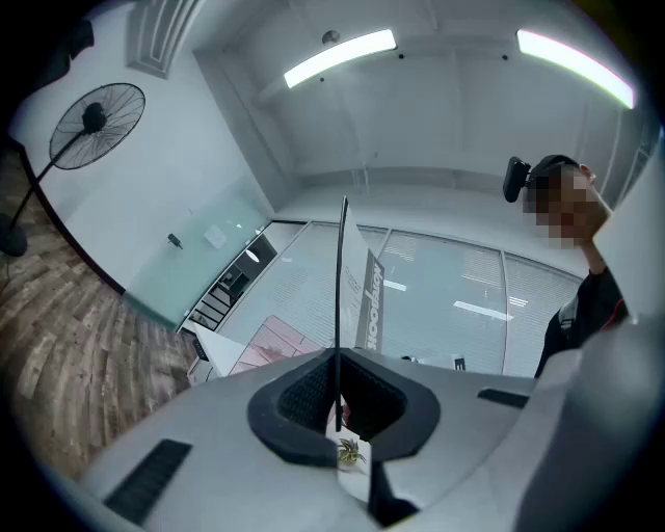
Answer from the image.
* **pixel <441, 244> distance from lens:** 121.8 cm
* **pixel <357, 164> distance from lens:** 208.2 cm
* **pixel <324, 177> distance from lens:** 248.9 cm
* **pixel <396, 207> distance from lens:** 168.3 cm
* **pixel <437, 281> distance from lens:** 103.3 cm
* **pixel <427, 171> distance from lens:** 163.4 cm
